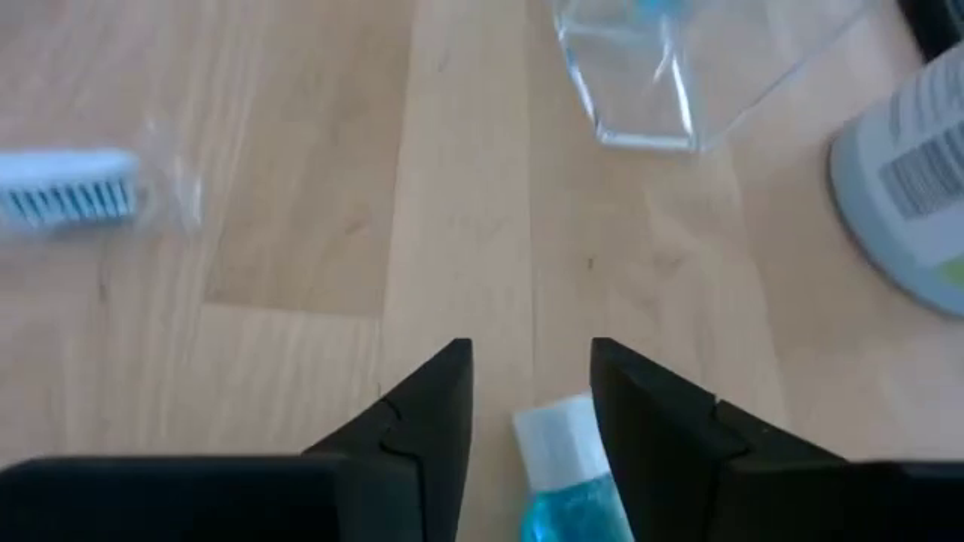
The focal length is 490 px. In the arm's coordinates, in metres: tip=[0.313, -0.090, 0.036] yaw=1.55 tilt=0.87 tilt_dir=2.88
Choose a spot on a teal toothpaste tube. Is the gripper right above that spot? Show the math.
Teal toothpaste tube: pixel (561, 458)
Where the gripper would land: (483, 395)
Gap right in the picture ≈ 0.016 m
Gap up in the picture ≈ -0.019 m
Picture right, in the arm's axes = (cos(yaw), sin(yaw)) = (cos(1.55), sin(1.55)) = (0.021, 1.000)
Picture up, in the arm's axes = (-sin(yaw), cos(yaw)) = (-1.000, 0.021)
Move = gap right · picture right + gap up · picture up = 0.016 · (0.021, 1.000) + (-0.019) · (-1.000, 0.021) = (0.019, 0.016) m
New position = tip + move = (0.313, -0.090) + (0.019, 0.016) = (0.332, -0.074) m
Distance to move = √(0.019² + 0.016²) = 0.025 m
Lined up (within 0.02 m)? 0.025 ≥ 0.02, so no
